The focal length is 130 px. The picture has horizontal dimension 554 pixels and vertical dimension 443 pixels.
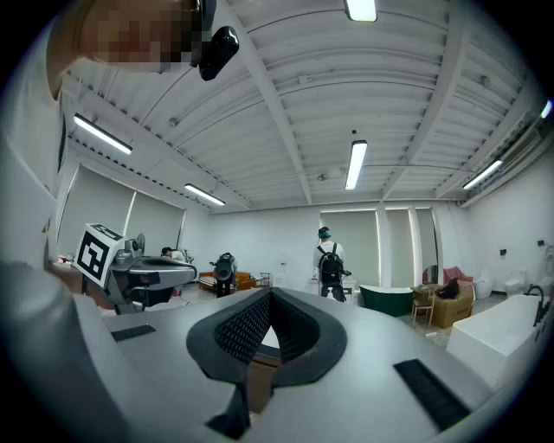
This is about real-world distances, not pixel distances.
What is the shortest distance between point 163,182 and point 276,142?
3118 millimetres

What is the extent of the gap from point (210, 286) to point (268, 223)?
7.977 feet

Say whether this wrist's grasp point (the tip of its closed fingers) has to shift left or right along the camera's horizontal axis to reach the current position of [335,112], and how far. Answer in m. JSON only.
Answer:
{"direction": "right", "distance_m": 0.679}

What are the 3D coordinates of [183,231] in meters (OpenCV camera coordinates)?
(-2.952, 0.302, 3.642)

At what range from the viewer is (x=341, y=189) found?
2898mm

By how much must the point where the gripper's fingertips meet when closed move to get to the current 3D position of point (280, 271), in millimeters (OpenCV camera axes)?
(106, 1160, 2984)

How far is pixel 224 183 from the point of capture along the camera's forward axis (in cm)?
285.9

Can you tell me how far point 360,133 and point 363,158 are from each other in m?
0.36

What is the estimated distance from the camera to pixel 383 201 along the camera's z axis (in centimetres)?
286.9

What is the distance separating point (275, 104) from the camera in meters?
1.04

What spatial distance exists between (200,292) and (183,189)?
9.480ft

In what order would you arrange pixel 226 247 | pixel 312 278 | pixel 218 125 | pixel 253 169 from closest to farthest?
pixel 218 125 → pixel 253 169 → pixel 312 278 → pixel 226 247

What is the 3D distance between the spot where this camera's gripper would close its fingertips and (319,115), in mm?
1804

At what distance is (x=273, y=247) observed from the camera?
3539 millimetres

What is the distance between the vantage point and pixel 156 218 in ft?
9.63

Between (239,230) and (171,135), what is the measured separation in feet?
10.11

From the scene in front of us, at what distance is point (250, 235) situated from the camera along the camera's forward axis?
151.78 inches

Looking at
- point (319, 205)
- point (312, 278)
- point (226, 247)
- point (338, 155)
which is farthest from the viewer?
point (226, 247)

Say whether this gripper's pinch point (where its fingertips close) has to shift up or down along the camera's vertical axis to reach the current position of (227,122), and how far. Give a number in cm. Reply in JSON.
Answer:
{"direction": "up", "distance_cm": 131.2}

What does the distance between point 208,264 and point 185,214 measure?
1.95 metres

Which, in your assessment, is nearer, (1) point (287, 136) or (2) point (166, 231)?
(1) point (287, 136)

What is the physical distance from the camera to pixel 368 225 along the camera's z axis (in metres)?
2.96

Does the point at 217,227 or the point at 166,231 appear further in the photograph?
the point at 217,227

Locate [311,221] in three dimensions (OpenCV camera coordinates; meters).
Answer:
(0.915, 0.000, 3.412)

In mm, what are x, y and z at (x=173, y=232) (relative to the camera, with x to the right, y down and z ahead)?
(-3190, 320, 3420)

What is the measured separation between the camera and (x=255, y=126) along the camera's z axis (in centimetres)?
144.4
